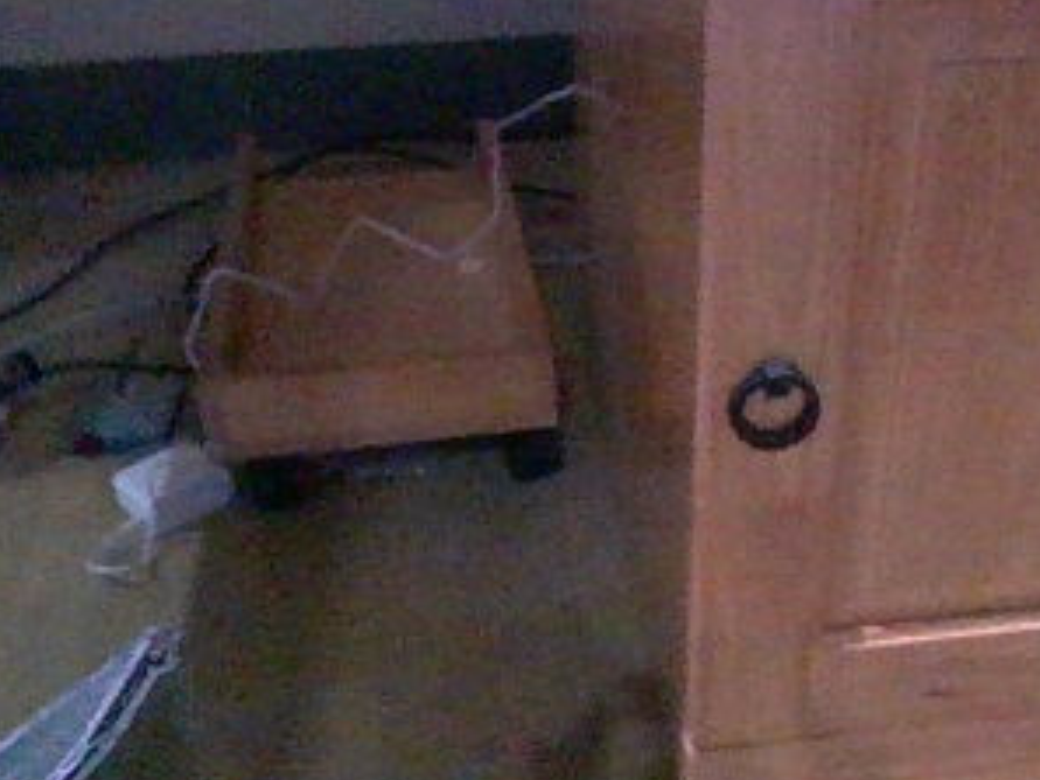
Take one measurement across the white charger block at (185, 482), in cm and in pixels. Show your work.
Actual size ≈ 7.6 cm
Opposite edges: (127, 511), (218, 466)
Size in pixels = sqrt((218 - 127)^2 + (511 - 466)^2) = 102 px
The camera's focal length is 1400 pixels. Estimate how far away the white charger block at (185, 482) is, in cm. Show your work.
Distance from the camera = focal length * actual size / size in pixels = 1400 * 7.6 / 102 = 104.3 cm
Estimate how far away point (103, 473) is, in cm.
113.6
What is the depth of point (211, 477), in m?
1.097
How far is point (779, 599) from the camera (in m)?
0.660
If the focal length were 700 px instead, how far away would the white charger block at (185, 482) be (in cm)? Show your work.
Distance from the camera = focal length * actual size / size in pixels = 700 * 7.6 / 102 = 52.2 cm
